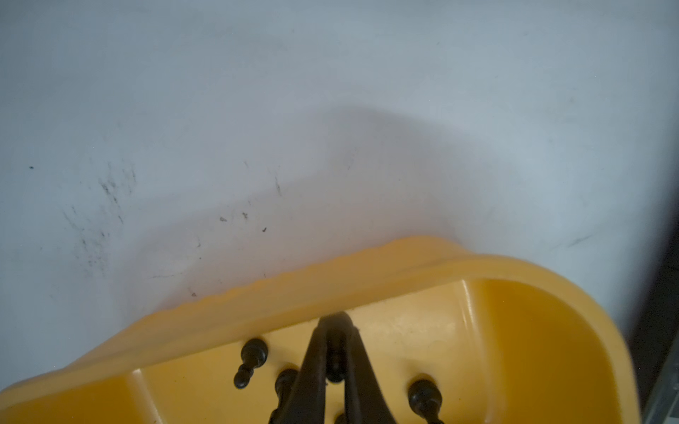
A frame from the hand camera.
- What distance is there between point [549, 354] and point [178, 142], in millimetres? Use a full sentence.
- The estimated distance from point [178, 142] to point [549, 354] is 200 millimetres.
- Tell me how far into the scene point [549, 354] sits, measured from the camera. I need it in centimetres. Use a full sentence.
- In camera coordinates, point [549, 354] has a depth of 9.9 centimetres.
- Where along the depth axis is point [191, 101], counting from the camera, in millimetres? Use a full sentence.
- Along the camera's viewing axis, point [191, 101] is 128 millimetres out.
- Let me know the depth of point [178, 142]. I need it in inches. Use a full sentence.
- The camera is separated from point [178, 142] by 5.2 inches.
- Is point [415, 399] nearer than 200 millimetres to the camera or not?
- Yes.
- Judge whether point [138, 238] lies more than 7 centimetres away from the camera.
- Yes.
